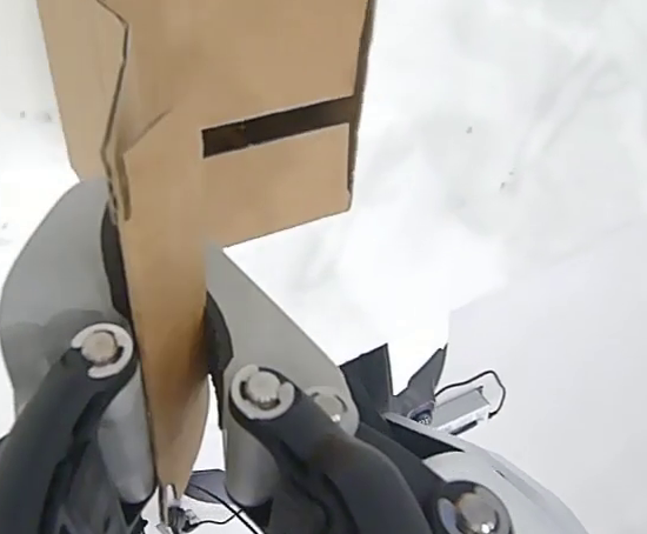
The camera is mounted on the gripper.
farther from lens, the surface at (x=227, y=315) or the surface at (x=477, y=528): The surface at (x=227, y=315)
range to the surface at (x=375, y=291): 36.4cm
the surface at (x=58, y=104) depth: 19.6cm
further back: the surface at (x=421, y=47) or the surface at (x=355, y=225): The surface at (x=355, y=225)
the surface at (x=518, y=302) z distance from camera: 181.3cm
